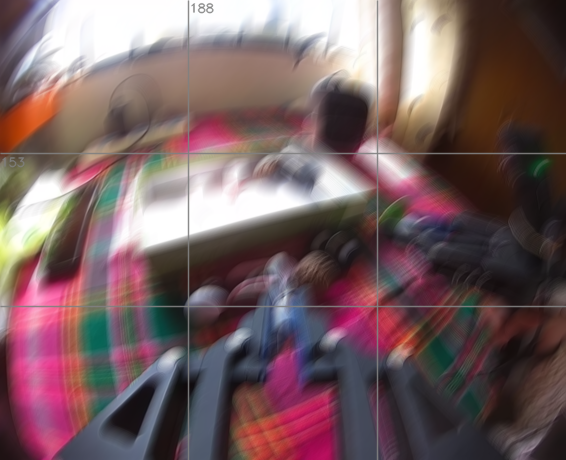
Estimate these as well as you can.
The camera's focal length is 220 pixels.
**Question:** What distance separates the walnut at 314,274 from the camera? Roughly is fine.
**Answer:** 16 cm.

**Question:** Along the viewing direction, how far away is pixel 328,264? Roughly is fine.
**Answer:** 19 cm.

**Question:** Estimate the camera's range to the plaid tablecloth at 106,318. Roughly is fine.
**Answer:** 13 cm.

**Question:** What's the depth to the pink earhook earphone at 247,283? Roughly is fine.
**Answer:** 16 cm.

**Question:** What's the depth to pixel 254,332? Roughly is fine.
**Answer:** 8 cm.

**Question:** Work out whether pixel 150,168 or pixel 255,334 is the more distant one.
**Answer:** Pixel 150,168.

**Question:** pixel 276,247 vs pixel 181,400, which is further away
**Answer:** Pixel 276,247.

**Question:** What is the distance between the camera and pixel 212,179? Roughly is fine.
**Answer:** 27 cm.

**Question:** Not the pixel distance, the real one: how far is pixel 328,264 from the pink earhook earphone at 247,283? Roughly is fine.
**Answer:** 7 cm.

